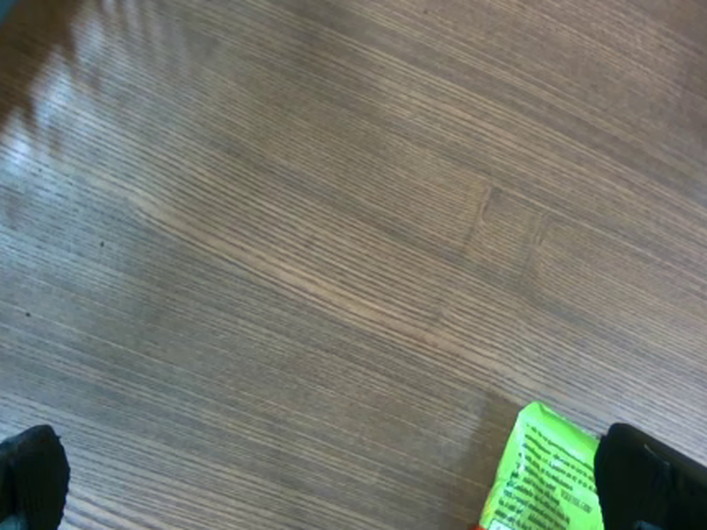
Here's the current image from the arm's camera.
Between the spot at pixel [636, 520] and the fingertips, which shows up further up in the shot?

the fingertips

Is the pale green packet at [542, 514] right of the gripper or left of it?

right

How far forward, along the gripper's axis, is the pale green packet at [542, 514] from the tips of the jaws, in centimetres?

10.4 centimetres

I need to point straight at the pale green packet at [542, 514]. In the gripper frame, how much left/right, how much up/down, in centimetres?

9.9 centimetres right; 14.4 centimetres down

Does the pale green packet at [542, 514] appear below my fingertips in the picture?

yes

